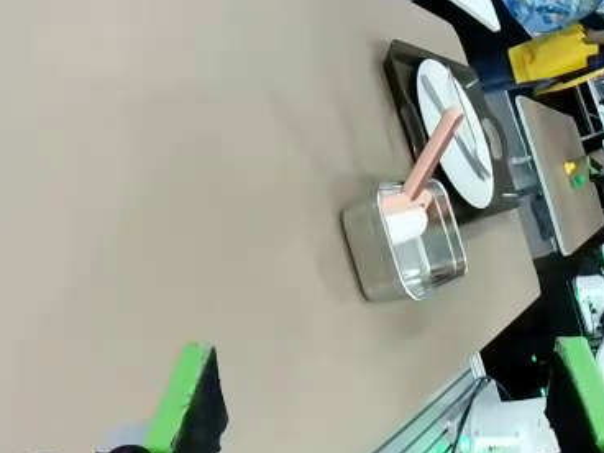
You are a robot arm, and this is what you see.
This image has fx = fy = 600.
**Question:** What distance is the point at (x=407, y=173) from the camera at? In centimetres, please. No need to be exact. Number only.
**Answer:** 79

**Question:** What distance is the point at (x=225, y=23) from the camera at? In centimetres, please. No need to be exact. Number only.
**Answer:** 56

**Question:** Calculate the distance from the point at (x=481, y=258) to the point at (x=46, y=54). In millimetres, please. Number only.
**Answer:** 728

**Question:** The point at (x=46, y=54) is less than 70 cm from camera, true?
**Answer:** yes

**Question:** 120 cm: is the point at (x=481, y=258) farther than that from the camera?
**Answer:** no

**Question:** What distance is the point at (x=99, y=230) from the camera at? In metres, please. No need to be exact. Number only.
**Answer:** 0.39

